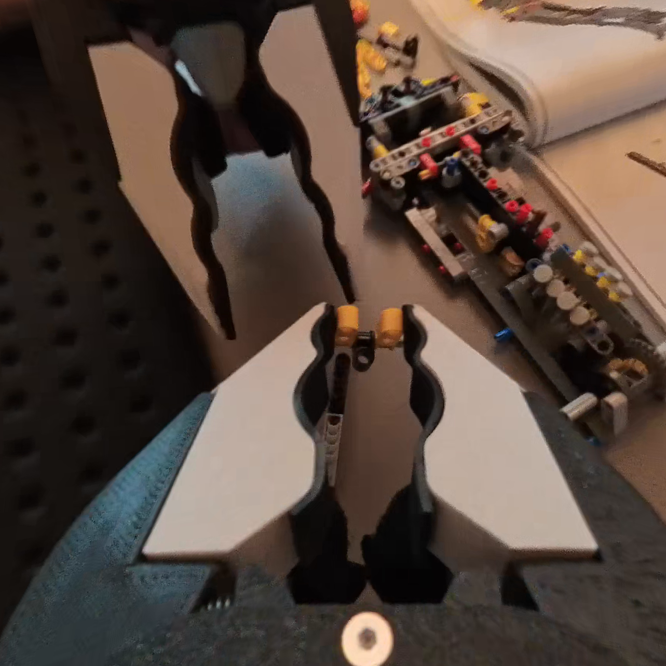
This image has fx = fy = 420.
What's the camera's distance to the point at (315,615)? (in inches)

2.0 inches, roughly.

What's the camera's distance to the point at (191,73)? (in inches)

6.8 inches, roughly.

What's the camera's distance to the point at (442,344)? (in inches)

4.3 inches, roughly.

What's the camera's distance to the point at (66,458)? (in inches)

7.1 inches, roughly.

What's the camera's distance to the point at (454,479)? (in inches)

2.8 inches, roughly.

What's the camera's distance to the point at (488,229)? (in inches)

8.2 inches, roughly.

